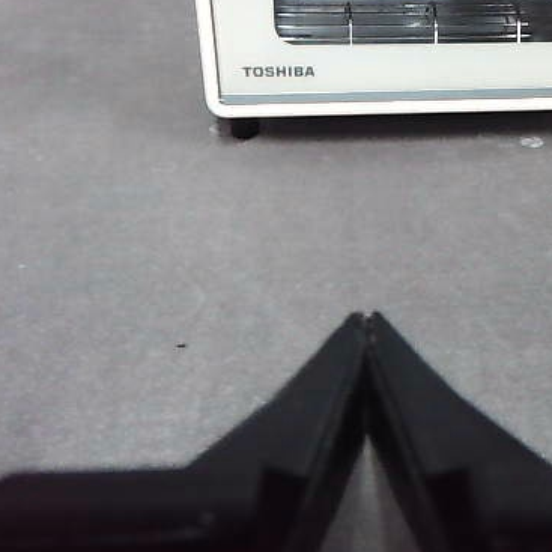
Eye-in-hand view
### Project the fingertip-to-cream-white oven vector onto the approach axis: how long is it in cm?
30.8

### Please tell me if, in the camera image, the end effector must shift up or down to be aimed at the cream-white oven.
up

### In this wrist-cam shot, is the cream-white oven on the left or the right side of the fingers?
right

